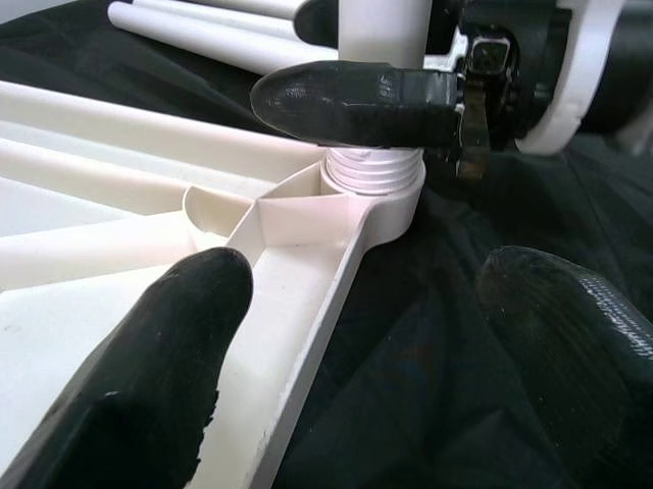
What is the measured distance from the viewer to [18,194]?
23.9 cm

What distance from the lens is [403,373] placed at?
0.574 feet

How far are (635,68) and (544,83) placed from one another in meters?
0.02

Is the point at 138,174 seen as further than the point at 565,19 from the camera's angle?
Yes

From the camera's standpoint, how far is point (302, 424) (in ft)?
0.53

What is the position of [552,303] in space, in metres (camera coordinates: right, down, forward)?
(0.040, 0.011, 0.074)

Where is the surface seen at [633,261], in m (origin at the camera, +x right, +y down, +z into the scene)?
(0.166, 0.009, 0.224)

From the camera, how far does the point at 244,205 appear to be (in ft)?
0.66

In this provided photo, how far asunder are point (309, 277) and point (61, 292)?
115 mm

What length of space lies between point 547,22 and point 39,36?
503mm

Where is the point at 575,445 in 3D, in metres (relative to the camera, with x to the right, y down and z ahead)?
(0.040, 0.033, 0.067)

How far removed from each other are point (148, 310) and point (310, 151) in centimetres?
17.6

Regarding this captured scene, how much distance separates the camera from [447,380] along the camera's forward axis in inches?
6.79

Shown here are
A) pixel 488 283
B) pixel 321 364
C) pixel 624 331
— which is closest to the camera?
pixel 624 331

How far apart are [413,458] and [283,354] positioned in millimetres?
65

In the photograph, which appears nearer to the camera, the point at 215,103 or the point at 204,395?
the point at 204,395

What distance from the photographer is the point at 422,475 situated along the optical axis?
149mm

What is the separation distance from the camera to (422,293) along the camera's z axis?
0.20 m

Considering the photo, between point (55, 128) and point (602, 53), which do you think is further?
point (55, 128)

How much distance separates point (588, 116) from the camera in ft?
0.43

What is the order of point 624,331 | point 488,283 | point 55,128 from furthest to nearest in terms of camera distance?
point 55,128
point 488,283
point 624,331

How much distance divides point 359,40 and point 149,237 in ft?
0.42

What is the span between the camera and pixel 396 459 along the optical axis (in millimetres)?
153
